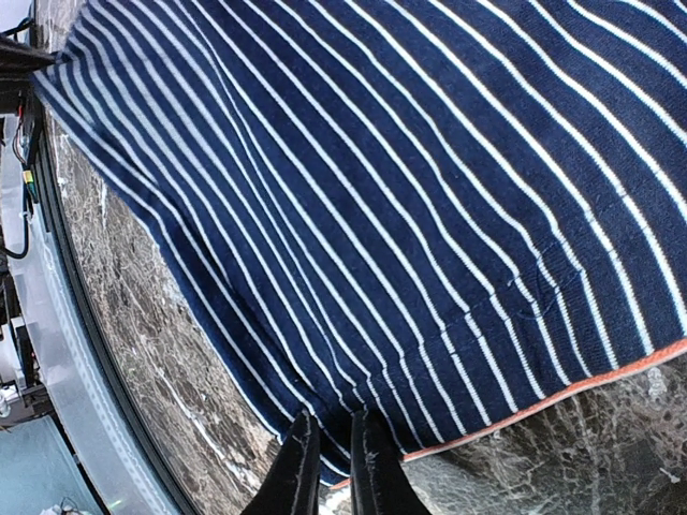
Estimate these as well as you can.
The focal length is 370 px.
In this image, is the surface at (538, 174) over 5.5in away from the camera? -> no
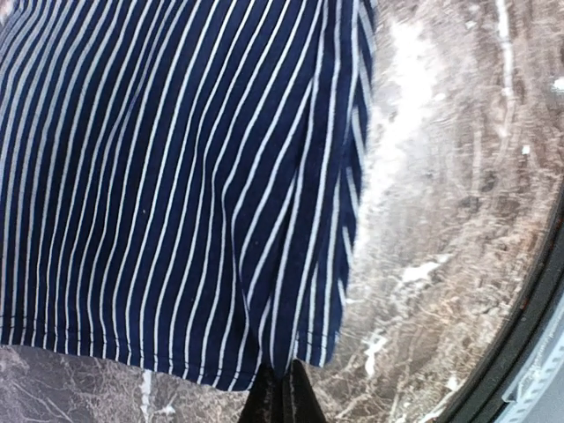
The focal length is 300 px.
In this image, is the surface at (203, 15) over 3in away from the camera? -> yes
